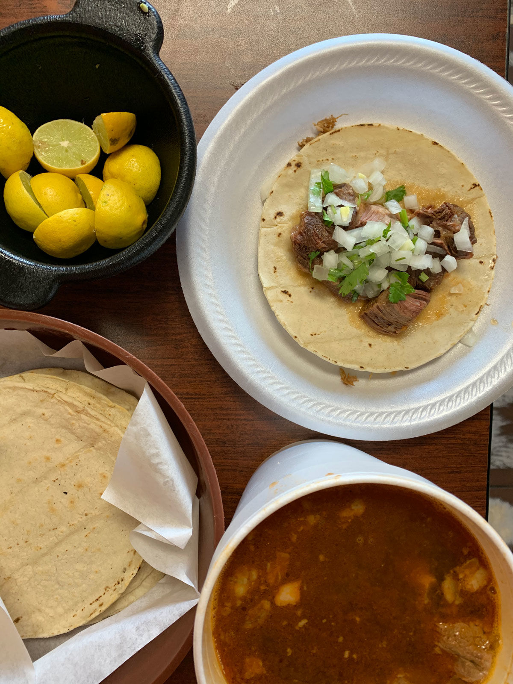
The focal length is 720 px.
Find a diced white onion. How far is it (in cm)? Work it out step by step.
Pixel: (311, 195)
Opposite edges: (314, 169), (314, 210)
Size in pixels = 210 - 169 = 41 px
Physical size ~ 2.7 cm
Depth = focal length * physical size / size in pixels = 720 * 2.7 / 41 = 47.4 cm
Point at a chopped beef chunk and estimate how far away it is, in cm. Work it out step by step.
Pixel: (394, 312)
Opposite edges: (364, 321), (429, 300)
Size in pixels = sqrt((429 - 364)**2 + (321 - 300)**2) = 68 px
Physical size ~ 4.4 cm
Depth = focal length * physical size / size in pixels = 720 * 4.4 / 68 = 46.6 cm
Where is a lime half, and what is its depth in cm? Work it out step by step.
Pixel: (66, 147)
Opposite edges: (33, 138), (98, 156)
Size in pixels = sqrt((98 - 33)**2 + (156 - 138)**2) = 67 px
Physical size ~ 4.2 cm
Depth = focal length * physical size / size in pixels = 720 * 4.2 / 67 = 45.1 cm
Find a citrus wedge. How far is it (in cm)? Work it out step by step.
Pixel: (119, 215)
Opposite edges: (119, 181), (119, 248)
Size in pixels = 248 - 181 = 67 px
Physical size ~ 4.0 cm
Depth = focal length * physical size / size in pixels = 720 * 4.0 / 67 = 43.0 cm
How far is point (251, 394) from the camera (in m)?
0.472
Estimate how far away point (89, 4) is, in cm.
40.6
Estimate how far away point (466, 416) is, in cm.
48.0
